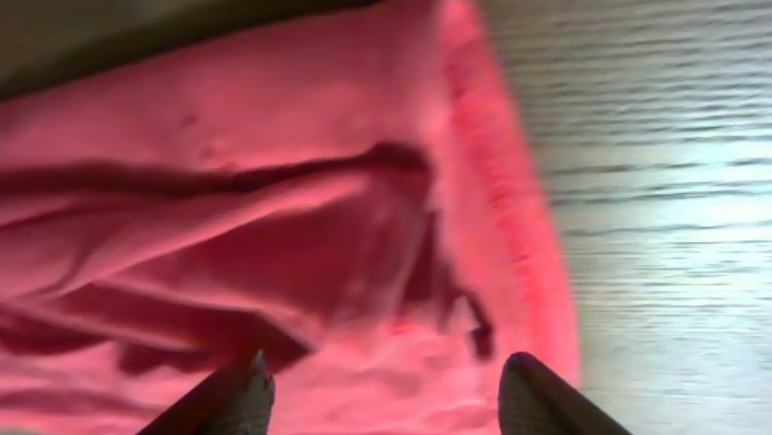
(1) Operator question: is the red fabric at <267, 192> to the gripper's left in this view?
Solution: yes
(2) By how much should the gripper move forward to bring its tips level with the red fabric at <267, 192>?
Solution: Measured along the approach axis, the fingertips are short of the red fabric at <267, 192> by 4.6 cm.
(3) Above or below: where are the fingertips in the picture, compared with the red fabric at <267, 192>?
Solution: The fingertips appear below the red fabric at <267, 192> in the picture.
